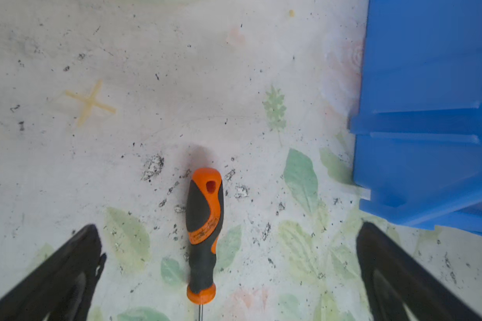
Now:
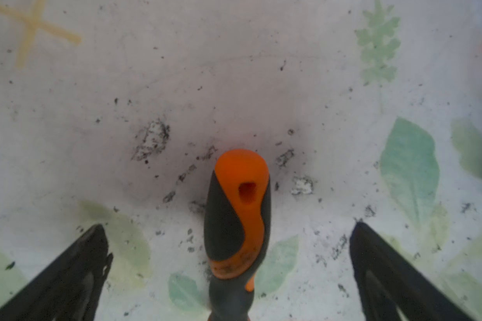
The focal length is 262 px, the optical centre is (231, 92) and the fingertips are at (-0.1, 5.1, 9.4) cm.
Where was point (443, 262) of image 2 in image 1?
[329, 238]
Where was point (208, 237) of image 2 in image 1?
[190, 218]
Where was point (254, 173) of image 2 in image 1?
[214, 176]
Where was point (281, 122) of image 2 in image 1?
[227, 153]
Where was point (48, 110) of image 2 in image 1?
[93, 151]
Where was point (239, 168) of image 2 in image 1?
[206, 173]
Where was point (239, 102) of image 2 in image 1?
[203, 142]
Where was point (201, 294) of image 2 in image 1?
[182, 271]
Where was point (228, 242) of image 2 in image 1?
[202, 217]
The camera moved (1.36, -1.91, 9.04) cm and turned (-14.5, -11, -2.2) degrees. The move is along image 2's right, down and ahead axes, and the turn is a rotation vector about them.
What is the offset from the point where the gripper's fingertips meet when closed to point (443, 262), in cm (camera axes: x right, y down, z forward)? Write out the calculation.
Match in image 1: (329, 238)
Lens distortion: small
Corrected for the turn = (329, 238) rotated by (14.5, 11, 2.2) degrees = (373, 173)
Parallax in y = 173 − 262 = -89 px
Pixels from centre = 173 − 92 = 81 px
Depth = (focal length × move down − pixels from centre × move ahead) ÷ parallax = (262 × (-1.91) − 81 × 9.04) ÷ (-89) = (-500.42 − 732.24) ÷ (-89) = -1232.66 ÷ (-89) = 13.9 cm
Right of the camera ≈ 11.3 cm
Down from the camera ≈ 8.5 cm
Offset = (right, down, depth) − fingertips = (11.3, 8.5, 13.9) − (-0.1, 5.1, 9.4) = (11.4, 3.4, 4.5) cm
Would closing now pinch that exact spot? no
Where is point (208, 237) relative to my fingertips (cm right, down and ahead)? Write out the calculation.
Match in image 1: (190, 218)
Lens distortion: small
Corrected for the turn = (190, 218) rotated by (14.5, 11, 2.2) degrees = (239, 142)
Parallax in y = 142 − 237 = -95 px
Pixels from centre = 142 − 92 = 50 px
Depth = (focal length × move down − pixels from centre × move ahead) ÷ parallax = (262 × (-1.91) − 50 × 9.04) ÷ (-95) = (-500.42 − 452) ÷ (-95) = -952.42 ÷ (-95) = 10.0 cm
Right of the camera ≈ -0.9 cm
Down from the camera ≈ 5.2 cm
Offset = (right, down, depth) − fingertips = (-0.9, 5.2, 10.0) − (-0.1, 5.1, 9.4) = (-0.8, 0.1, 0.6) cm
Would closing now pinch that exact spot? yes
